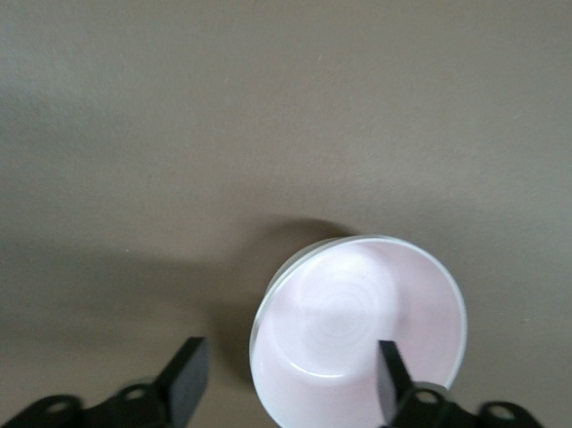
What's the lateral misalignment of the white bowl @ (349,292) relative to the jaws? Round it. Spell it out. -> three centimetres to the right
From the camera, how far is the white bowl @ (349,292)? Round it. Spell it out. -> twenty-two centimetres
